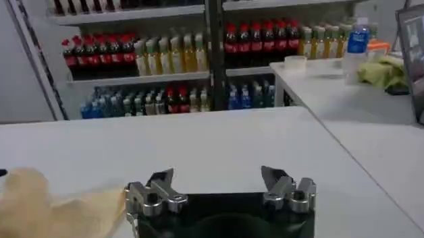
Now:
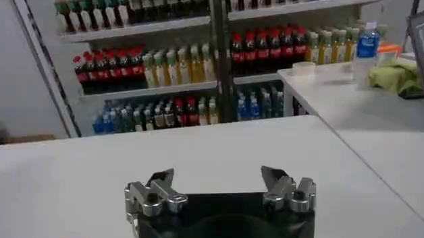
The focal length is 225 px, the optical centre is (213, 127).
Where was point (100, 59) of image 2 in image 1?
[90, 44]
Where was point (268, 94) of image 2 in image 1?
[260, 87]
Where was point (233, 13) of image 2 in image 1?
[228, 3]
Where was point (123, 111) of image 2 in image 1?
[112, 99]
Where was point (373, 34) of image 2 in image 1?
[364, 30]
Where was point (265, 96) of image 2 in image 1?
[257, 89]
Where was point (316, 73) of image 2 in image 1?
[307, 68]
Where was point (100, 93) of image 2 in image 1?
[90, 79]
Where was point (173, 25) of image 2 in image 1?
[167, 13]
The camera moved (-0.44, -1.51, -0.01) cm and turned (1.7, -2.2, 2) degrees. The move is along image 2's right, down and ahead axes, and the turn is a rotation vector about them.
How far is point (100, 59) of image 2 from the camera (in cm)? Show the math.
Same point in image 1: (90, 44)
Lens distortion: small
With the camera's turn undone = (90, 44) rotated by (-1.7, 2.2, -2) degrees = (100, 57)
Shift in y = 57 - 59 = -2 px, too small to triangulate
Depth by eye ≈ 134.9 cm
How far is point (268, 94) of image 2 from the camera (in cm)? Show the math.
Same point in image 1: (260, 87)
Lens distortion: small
With the camera's turn undone = (260, 87) rotated by (-1.7, 2.2, -2) degrees = (268, 92)
Shift in y = 92 - 94 = -2 px, too small to triangulate
Depth by eye ≈ 138.3 cm
